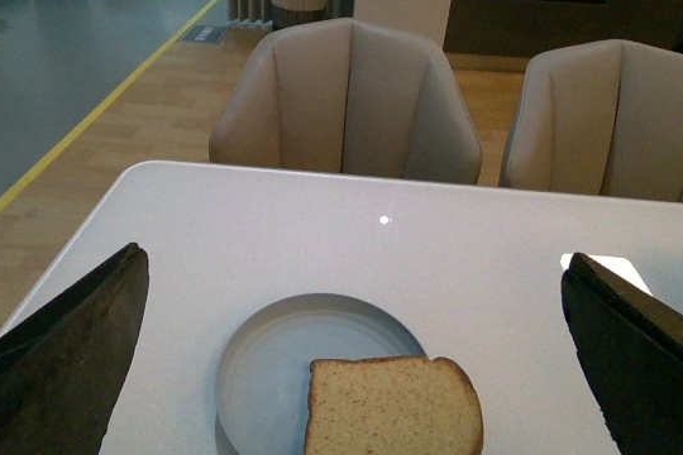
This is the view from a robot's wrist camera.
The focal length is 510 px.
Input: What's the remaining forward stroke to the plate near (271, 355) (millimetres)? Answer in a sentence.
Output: Projected onto the approach axis, the distance from the fingertips to the plate near (271, 355) comes to 253 millimetres.
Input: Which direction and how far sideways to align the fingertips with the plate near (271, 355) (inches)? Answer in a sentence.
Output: Seen from the wrist camera, the plate near (271, 355) is offset from the fingertips by 1.7 inches to the left.
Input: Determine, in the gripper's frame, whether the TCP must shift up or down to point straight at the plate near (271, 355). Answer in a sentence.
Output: In the gripper's own frame, the vertical direction toward the plate near (271, 355) is down.
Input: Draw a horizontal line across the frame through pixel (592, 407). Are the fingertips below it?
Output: No.
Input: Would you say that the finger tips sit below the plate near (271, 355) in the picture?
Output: No.
